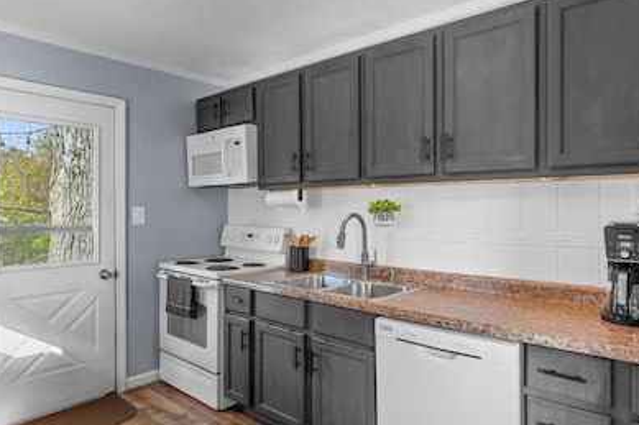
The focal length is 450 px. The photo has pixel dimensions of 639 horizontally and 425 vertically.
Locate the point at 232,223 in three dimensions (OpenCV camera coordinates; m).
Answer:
(-0.74, 0.10, 3.86)

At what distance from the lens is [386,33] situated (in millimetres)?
2787

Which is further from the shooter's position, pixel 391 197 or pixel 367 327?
pixel 391 197

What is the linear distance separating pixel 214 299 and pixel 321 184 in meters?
1.03

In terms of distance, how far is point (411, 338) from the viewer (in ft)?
6.31

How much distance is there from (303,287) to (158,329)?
1435 mm

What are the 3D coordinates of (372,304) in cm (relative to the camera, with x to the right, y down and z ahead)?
(25, 43, 208)

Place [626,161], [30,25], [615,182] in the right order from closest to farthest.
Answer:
[626,161] → [615,182] → [30,25]

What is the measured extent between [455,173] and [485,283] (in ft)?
2.13

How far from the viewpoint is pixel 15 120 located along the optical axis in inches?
111

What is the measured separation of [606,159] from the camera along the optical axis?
168cm

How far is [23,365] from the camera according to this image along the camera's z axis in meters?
2.85

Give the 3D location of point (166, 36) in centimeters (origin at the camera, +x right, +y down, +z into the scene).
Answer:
(-98, -113, 290)

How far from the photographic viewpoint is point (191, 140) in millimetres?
3537

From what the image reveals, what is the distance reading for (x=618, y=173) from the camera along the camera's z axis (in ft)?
5.49

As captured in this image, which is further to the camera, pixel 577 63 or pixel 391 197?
pixel 391 197

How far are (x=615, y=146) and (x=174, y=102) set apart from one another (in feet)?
9.95

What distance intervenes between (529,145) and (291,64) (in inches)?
81.0

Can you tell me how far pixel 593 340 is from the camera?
4.86 ft

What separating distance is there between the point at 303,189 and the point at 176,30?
1.27 m

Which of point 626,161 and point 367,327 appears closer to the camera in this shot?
point 626,161

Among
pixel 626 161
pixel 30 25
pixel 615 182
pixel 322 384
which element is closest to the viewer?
pixel 626 161

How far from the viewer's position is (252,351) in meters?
2.74
